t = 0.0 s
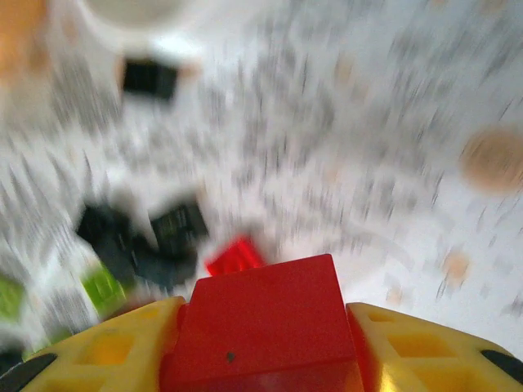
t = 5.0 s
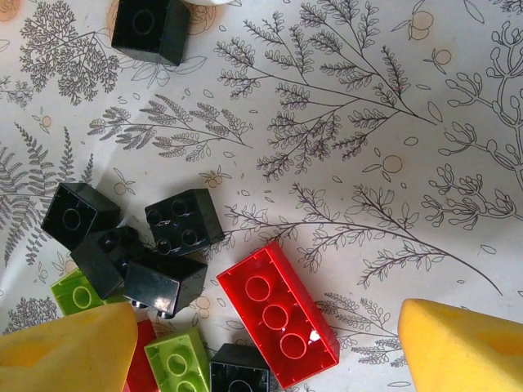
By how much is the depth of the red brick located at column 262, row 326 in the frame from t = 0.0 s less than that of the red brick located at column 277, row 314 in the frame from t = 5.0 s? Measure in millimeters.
81 millimetres
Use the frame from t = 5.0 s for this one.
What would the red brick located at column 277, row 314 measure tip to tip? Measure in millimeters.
63 millimetres
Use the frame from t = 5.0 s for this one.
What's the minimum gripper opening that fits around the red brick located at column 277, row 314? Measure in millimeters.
36 millimetres
